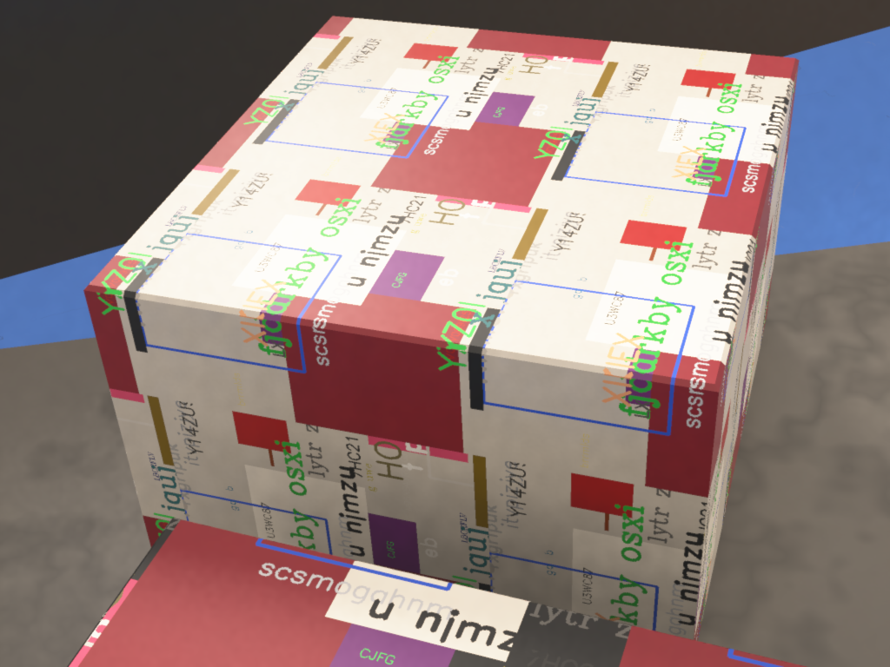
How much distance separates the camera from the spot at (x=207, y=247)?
236 mm or so.

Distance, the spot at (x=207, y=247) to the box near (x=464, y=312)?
Best guess: 51 mm.

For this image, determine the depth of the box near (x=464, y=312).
It's 217 mm away.

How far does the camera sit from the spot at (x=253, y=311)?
Maybe 220 mm.

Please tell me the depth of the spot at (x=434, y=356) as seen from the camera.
It's 213 mm away.

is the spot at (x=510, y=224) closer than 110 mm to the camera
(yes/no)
No

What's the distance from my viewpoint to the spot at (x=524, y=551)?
That's 234 mm.

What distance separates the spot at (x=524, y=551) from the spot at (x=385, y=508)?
About 26 mm, straight-line.

